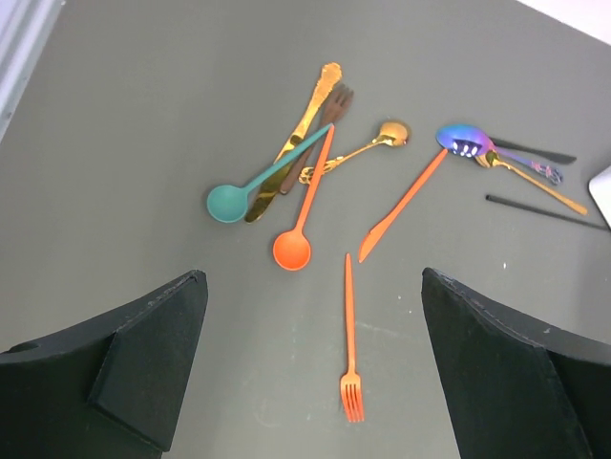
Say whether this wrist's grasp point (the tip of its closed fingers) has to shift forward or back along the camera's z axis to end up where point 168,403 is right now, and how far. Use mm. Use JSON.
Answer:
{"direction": "back", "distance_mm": 38}

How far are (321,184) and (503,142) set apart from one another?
0.27 meters

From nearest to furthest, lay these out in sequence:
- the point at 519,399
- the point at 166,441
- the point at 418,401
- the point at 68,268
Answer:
the point at 519,399
the point at 166,441
the point at 68,268
the point at 418,401

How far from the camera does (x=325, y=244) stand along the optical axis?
427mm

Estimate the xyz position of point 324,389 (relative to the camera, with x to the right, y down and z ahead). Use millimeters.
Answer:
(15, 172, 402)

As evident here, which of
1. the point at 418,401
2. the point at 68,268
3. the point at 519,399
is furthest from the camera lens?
the point at 418,401

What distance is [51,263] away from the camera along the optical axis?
359mm

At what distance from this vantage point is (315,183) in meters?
0.43

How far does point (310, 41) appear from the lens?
0.46 metres

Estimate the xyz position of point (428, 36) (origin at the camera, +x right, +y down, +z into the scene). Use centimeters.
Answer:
(16.1, -26.5, 50.7)

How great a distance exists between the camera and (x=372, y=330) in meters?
0.42

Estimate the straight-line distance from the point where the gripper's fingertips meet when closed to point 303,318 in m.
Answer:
0.27

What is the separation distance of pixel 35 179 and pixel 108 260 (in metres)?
0.11

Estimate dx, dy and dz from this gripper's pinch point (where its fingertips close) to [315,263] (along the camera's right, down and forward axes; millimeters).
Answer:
(5, 18, 272)

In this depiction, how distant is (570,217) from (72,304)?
0.62 meters

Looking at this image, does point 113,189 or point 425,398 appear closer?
point 113,189

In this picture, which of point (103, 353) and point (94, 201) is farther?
point (94, 201)

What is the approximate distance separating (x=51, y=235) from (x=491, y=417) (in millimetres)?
406

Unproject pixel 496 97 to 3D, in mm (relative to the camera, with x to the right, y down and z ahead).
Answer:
(262, -187, 520)

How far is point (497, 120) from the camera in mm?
514

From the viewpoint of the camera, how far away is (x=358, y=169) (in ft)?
1.48

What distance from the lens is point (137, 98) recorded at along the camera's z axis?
40.2 centimetres

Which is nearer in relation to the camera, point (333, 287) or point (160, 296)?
point (160, 296)

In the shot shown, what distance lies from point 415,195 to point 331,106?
0.493 feet

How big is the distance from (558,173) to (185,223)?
0.50 m

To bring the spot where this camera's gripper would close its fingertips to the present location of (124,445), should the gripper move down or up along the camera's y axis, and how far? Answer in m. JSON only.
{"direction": "down", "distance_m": 0.031}

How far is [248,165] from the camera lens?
41.9 centimetres
